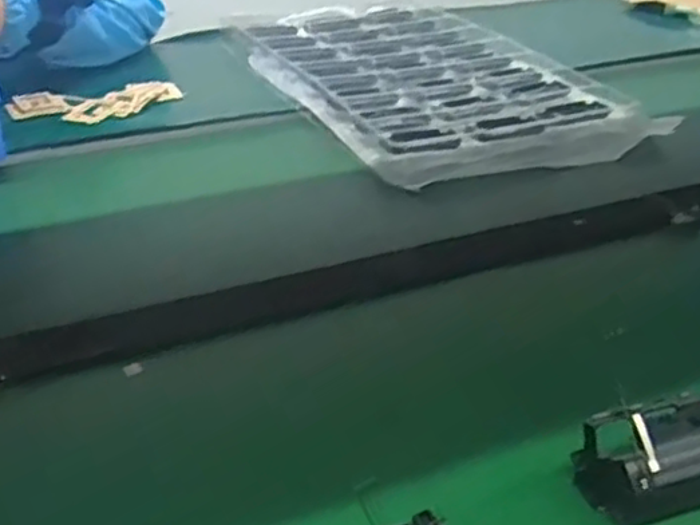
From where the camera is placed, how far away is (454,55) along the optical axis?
0.980 metres

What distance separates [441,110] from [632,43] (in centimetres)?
64.7

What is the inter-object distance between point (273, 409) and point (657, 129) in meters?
0.501

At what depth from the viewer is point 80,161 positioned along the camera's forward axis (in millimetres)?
799

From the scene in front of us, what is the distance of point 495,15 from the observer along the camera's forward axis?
149.4 cm

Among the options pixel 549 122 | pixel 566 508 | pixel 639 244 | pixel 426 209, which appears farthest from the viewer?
pixel 549 122

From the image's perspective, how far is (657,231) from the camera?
2.119 feet

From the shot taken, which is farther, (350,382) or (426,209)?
(426,209)

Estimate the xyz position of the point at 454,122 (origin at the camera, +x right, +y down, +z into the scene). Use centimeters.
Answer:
(10.1, -13.6, 79.9)

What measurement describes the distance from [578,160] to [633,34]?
632mm

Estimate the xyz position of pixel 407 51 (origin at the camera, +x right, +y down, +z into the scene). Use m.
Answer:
(0.069, -0.251, 0.980)

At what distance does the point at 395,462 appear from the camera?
1.826 feet

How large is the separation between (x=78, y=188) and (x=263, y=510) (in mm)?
398

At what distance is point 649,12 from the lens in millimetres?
1251

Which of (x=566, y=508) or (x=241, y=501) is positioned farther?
(x=241, y=501)

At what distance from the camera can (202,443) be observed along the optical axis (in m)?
0.557

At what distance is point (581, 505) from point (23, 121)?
0.655 meters

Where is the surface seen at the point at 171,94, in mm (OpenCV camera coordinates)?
(-195, -184, 894)

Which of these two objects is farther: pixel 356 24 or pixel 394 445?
pixel 356 24

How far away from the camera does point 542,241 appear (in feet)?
2.080

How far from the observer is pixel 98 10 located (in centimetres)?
93.0

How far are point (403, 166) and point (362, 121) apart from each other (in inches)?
2.77

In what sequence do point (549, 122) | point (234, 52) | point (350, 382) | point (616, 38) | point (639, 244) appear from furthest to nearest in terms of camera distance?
point (616, 38)
point (234, 52)
point (549, 122)
point (639, 244)
point (350, 382)
